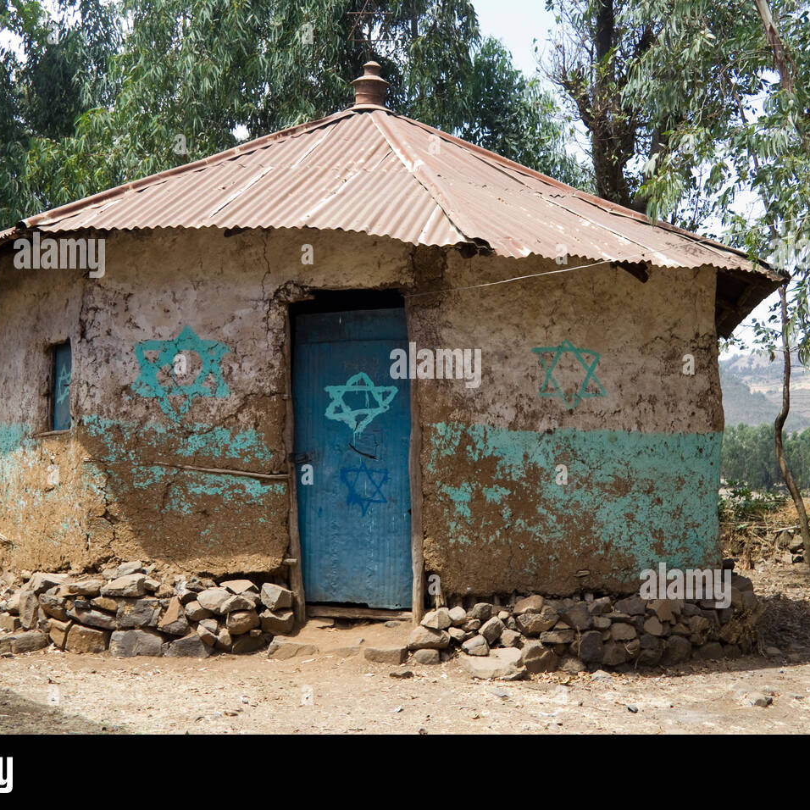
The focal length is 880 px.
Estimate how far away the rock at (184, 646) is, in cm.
606.2
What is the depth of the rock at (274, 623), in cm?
617.6
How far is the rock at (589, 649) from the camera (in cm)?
610.2
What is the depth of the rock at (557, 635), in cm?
607.4
